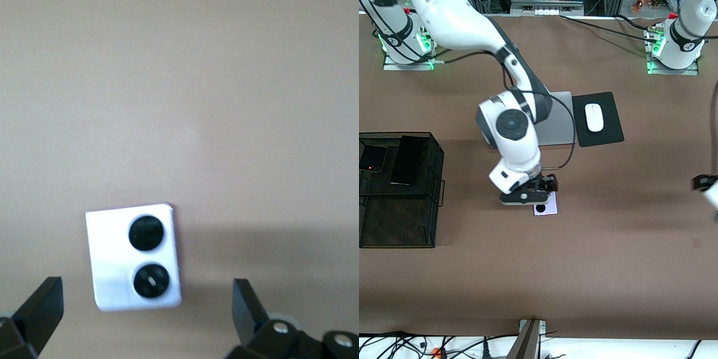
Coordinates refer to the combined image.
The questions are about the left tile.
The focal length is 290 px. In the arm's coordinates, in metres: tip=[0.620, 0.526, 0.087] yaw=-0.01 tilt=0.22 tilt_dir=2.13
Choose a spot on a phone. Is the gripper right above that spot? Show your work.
Phone: pixel (134, 258)
Where the gripper would land: (167, 259)
Offset right in the image ≈ -0.028 m
Offset up in the image ≈ 0.001 m
Image right, in the arm's axes = (cos(yaw), sin(yaw)) = (cos(-0.01), sin(-0.01)) = (1.000, -0.010)
Image up, in the arm's axes = (-sin(yaw), cos(yaw)) = (0.010, 1.000)
Move = offset right * image right + offset up * image up = -0.028 * (1.000, -0.010) + 0.001 * (0.010, 1.000) = (-0.028, 0.001) m
New position = tip + move = (0.620, 0.526) + (-0.028, 0.001) = (0.592, 0.527) m
Length of the move = sqrt((-0.028)^2 + 0.001^2) = 0.028 m
Lined up (within 0.02 m)? 0.028 >= 0.02, so no
